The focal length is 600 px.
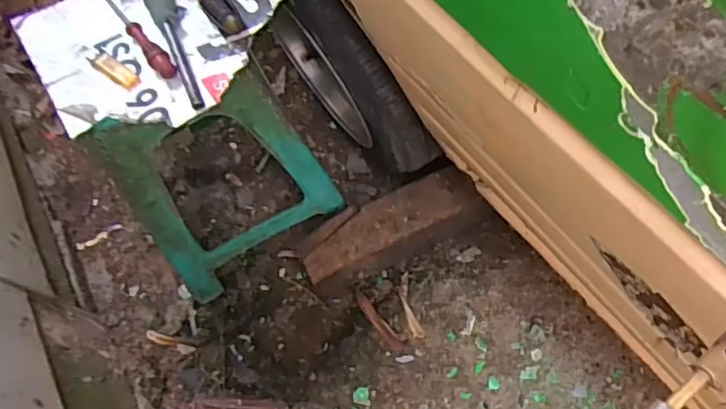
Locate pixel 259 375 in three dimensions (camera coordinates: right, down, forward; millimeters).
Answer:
(-181, 308, 1109)

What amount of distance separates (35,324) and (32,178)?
1.377ft

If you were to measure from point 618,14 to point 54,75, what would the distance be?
2.400 feet

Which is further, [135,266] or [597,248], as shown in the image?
[135,266]

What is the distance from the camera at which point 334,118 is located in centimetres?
129.1

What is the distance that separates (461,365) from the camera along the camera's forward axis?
1.03 m

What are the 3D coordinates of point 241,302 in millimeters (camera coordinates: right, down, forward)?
(-222, 185, 1170)

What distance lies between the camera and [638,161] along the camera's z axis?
1.282 feet

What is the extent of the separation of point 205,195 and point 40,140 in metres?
0.39

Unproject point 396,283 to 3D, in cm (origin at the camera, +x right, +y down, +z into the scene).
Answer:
(6.6, 14.8, 111.8)

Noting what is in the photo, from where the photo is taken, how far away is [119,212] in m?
1.31

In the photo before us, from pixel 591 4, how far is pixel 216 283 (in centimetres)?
94.3

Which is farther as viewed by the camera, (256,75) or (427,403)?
(427,403)

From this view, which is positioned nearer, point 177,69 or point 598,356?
point 177,69

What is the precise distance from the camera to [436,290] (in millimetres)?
1091

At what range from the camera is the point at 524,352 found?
3.328 feet

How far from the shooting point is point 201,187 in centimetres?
128.4

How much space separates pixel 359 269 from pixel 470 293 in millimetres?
205

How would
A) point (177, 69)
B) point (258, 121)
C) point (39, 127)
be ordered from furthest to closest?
point (39, 127) > point (258, 121) > point (177, 69)

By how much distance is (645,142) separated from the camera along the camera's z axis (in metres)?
0.37

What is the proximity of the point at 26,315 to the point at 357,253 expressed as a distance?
19.66 inches

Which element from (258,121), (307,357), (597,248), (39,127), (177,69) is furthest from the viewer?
(39,127)

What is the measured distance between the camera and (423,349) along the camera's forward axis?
1.05 m
